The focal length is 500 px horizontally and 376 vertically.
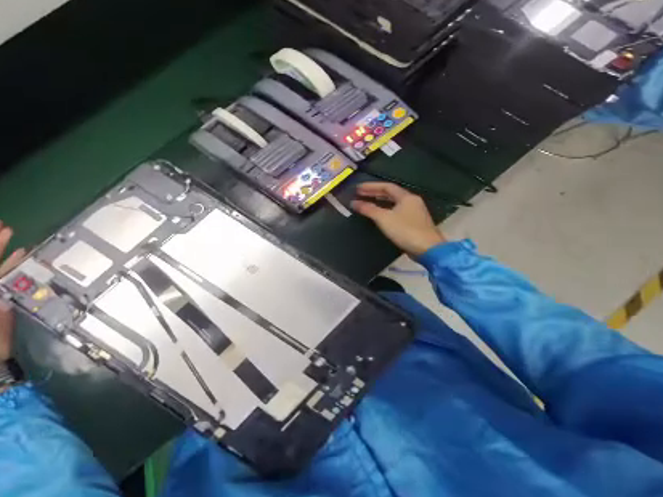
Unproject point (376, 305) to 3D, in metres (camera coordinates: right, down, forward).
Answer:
(0.029, 0.048, 0.363)

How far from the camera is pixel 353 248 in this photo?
2.421 feet

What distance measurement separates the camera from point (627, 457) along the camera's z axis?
303mm

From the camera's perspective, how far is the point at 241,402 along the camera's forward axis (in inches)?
13.85

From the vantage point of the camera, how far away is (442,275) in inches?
21.15

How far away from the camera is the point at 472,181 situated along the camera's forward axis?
0.730 m

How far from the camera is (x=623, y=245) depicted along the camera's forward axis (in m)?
1.553

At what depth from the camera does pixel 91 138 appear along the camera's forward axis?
639 mm

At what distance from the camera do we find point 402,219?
565mm

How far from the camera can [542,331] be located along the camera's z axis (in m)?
0.473

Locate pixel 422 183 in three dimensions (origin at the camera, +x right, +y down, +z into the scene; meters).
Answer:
(0.126, -0.123, 0.706)
